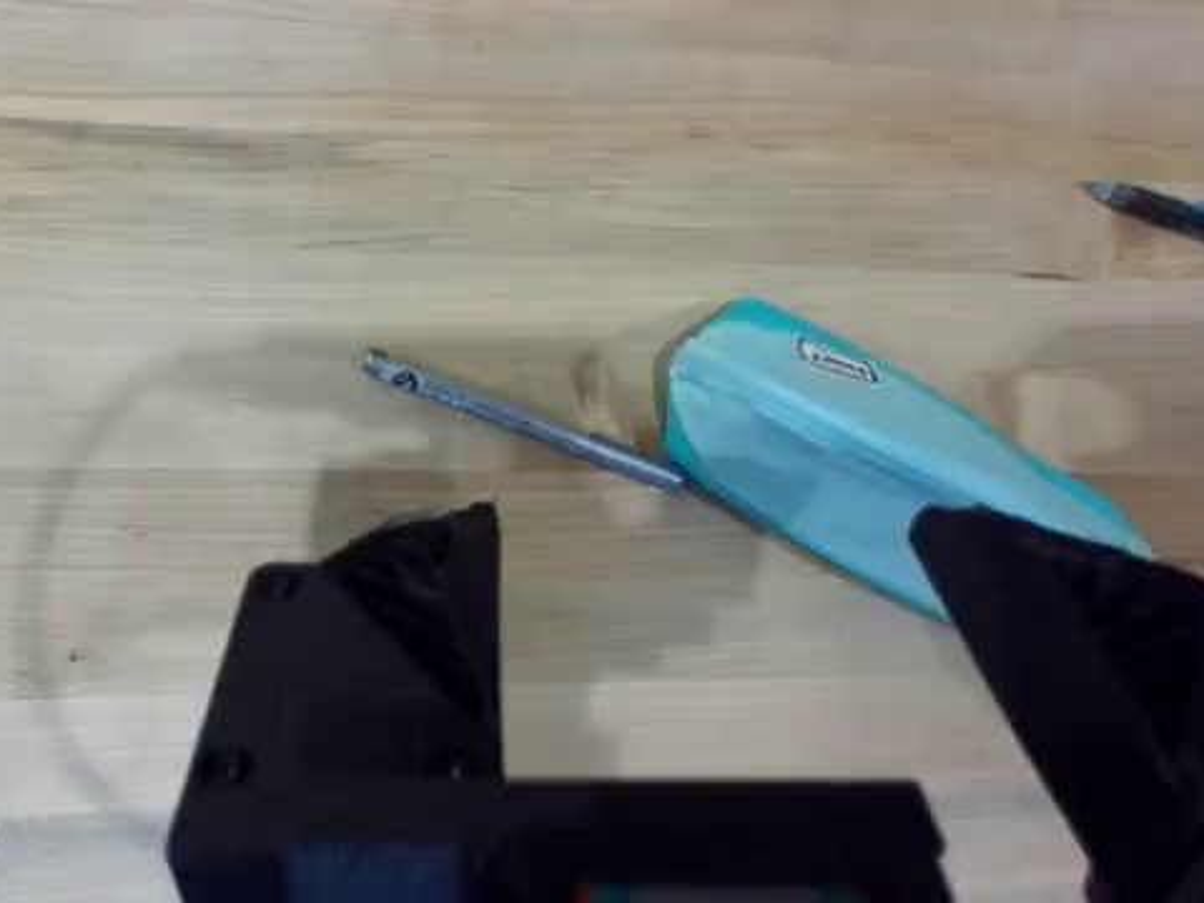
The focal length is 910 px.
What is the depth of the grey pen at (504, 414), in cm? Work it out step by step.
Real size ≈ 14.3 cm
Edge pixels: (365, 360), (686, 485)
Apparent size = √((686 − 365)² + (485 − 360)²) = 344 px
Depth = focal length × real size / apparent size = 910 × 14.3 / 344 = 37.8 cm
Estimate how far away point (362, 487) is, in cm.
37.8
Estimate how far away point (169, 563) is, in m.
0.368
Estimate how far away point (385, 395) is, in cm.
37.9
